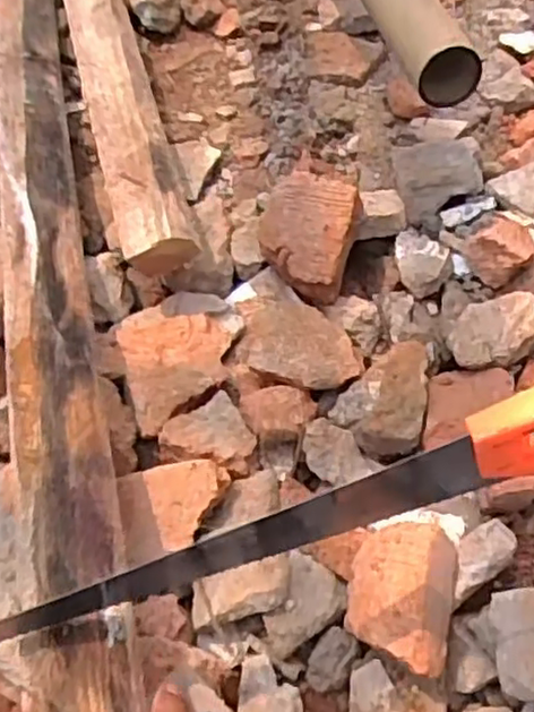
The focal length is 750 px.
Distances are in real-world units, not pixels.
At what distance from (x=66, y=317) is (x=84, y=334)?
0.019 m

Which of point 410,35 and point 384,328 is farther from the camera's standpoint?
point 384,328

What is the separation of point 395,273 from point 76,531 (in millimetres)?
394

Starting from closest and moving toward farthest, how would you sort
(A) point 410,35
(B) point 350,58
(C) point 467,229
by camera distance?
(A) point 410,35, (C) point 467,229, (B) point 350,58

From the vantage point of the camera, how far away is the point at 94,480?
0.512 metres

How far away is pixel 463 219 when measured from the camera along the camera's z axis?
722mm

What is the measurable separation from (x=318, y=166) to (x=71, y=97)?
0.303m

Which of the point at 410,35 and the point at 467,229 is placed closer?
the point at 410,35

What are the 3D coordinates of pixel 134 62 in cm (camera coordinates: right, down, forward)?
(-13.2, -29.3, 76.9)

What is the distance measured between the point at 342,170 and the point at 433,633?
19.00 inches

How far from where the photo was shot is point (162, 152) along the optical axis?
2.294 ft

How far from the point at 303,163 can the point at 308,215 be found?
0.423 ft

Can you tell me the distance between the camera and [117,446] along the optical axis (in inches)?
23.87

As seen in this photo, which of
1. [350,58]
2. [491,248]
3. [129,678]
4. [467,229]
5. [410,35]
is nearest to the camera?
[129,678]

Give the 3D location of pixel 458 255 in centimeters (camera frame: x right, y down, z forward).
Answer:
(17.7, -9.2, 68.4)

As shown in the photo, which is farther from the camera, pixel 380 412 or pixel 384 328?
pixel 384 328

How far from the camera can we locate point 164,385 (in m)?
0.630

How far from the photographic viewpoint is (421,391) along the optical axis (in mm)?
609

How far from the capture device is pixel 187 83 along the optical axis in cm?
86.7

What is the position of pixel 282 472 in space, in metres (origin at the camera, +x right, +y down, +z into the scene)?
(0.013, 0.098, 0.630)

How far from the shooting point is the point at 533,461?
1.361 feet

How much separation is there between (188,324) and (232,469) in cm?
14.2

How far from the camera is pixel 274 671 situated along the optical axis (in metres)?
0.550
